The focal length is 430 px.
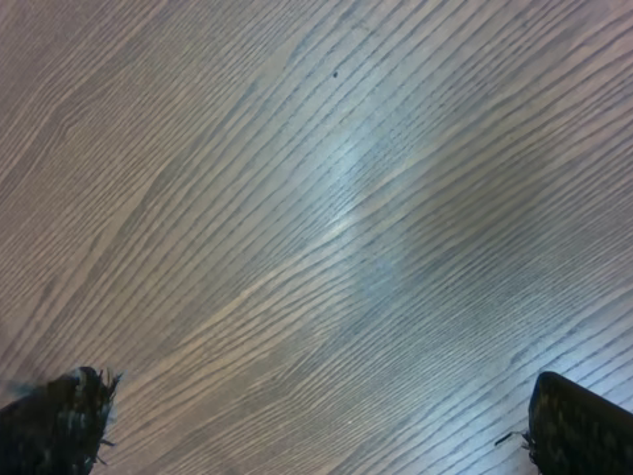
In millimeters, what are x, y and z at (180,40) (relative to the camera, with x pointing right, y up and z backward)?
(-106, 154, -334)

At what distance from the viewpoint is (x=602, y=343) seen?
0.307m

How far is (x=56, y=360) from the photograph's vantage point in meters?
0.416

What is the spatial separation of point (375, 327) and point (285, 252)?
0.307 ft

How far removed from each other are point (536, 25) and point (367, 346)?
0.261 m

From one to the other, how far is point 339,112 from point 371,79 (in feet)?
0.107

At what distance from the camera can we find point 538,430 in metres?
0.092

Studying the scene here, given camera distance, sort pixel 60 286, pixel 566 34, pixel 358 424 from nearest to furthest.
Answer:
pixel 566 34 < pixel 358 424 < pixel 60 286

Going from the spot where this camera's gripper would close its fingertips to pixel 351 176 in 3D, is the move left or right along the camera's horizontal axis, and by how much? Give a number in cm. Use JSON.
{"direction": "right", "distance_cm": 2.5}

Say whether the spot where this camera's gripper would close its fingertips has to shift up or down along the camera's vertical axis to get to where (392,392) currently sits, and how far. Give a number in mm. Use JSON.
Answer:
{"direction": "down", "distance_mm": 92}

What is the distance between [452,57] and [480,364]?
0.752 ft

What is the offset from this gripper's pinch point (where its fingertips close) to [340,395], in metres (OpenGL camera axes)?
(0.019, -0.098, -0.264)

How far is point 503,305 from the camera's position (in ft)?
1.040

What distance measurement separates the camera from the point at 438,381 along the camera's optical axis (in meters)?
0.338

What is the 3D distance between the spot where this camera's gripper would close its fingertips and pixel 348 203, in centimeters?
24.3

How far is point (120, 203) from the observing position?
1.216ft

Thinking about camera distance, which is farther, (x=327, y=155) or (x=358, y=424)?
(x=358, y=424)

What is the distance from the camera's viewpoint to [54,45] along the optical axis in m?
0.358

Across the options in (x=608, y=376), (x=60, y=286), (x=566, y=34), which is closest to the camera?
(x=566, y=34)

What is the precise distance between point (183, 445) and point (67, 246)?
0.698 feet

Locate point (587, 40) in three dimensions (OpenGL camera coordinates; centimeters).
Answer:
(17.9, 13.0, -27.6)

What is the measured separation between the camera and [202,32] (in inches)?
12.97

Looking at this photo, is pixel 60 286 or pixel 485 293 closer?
pixel 485 293

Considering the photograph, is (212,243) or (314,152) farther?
(212,243)

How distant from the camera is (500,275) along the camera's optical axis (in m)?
0.314

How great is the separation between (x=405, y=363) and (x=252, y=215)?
171 millimetres

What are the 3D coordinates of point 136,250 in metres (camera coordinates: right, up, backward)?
(-0.157, -0.011, -0.375)
